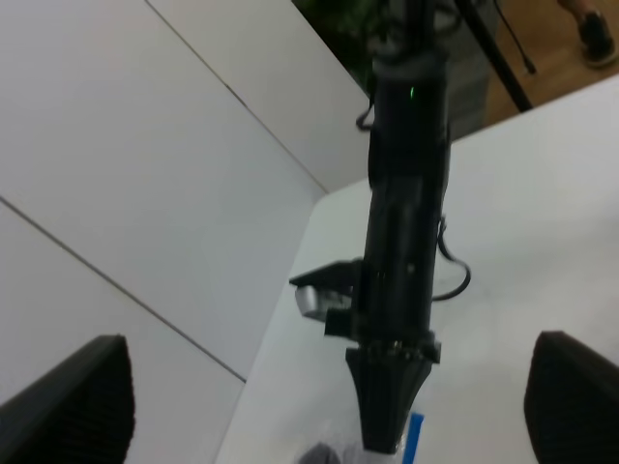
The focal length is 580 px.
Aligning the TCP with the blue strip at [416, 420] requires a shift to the right.
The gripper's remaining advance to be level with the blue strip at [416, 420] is 11.0 in.
